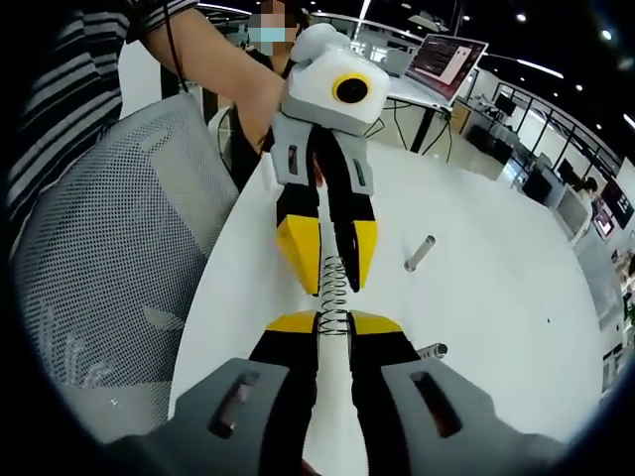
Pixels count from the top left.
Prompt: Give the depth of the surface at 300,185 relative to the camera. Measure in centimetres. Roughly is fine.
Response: Looks like 14 centimetres.

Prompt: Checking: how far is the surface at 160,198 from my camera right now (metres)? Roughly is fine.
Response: I'd estimate 0.17 metres.

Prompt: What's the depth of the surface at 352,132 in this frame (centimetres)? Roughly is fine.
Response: It's about 16 centimetres away.

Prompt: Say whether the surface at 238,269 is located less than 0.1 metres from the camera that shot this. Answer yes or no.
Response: No

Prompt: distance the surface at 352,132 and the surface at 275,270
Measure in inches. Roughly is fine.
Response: It's about 6 inches.

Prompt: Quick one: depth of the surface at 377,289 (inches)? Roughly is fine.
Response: I'd say 9 inches.

